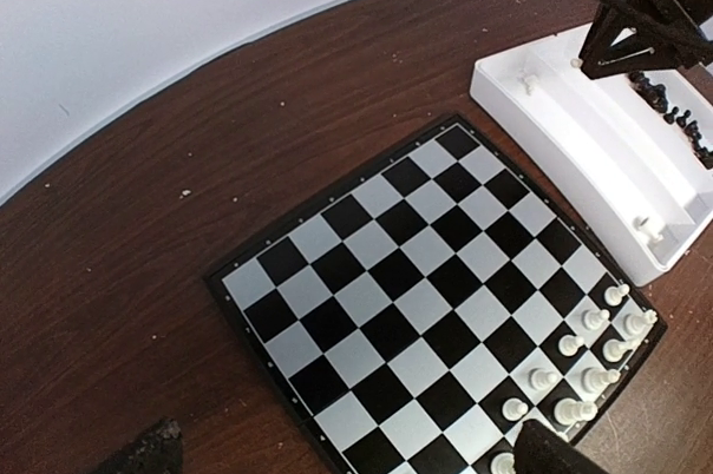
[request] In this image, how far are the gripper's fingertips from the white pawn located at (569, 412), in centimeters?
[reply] It measures 22.6 cm.
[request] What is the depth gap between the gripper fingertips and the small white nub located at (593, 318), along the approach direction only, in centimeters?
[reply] I'd say 15.5 cm.
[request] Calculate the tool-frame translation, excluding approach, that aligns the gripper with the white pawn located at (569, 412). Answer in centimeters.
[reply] To center the white pawn located at (569, 412) on the tool axis, the gripper moves 15.9 cm to the right and 12.3 cm down.
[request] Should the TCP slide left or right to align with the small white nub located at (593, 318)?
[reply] Looks like right.
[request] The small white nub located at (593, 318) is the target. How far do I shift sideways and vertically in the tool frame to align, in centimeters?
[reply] Shift 19.0 cm to the right and 7.8 cm down.
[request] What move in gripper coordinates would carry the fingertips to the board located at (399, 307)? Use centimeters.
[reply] The TCP reaches the board located at (399, 307) after a tool-frame translation of 3.6 cm to the right, 7.5 cm down and 17.9 cm forward.
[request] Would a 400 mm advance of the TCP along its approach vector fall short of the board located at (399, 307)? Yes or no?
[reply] No.
